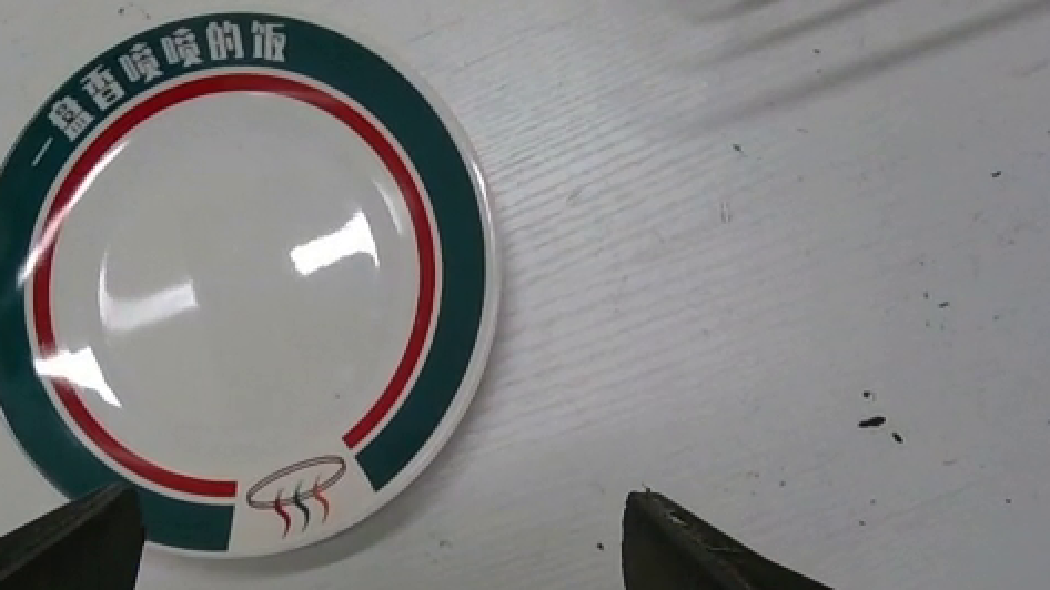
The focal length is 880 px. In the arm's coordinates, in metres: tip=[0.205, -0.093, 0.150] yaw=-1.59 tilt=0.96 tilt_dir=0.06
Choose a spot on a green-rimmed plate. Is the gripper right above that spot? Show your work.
Green-rimmed plate: pixel (236, 282)
Going straight down, the gripper lands at: (443, 494)
Error right in the image ≈ -0.070 m
Error up in the image ≈ 0.072 m
Image right, in the arm's axes = (cos(yaw), sin(yaw)) = (cos(-1.59), sin(-1.59)) = (-0.019, -1.000)
Image up, in the arm's axes = (-sin(yaw), cos(yaw)) = (1.000, -0.019)
Move = error right × image right + error up × image up = -0.070 × (-0.019, -1.000) + 0.072 × (1.000, -0.019) = (0.073, 0.069) m
New position = tip + move = (0.205, -0.093) + (0.073, 0.069) = (0.278, -0.024) m
Length of the move = √(0.073² + 0.069²) = 0.100 m
Lined up (within 0.02 m)? 0.100 ≥ 0.02, so no
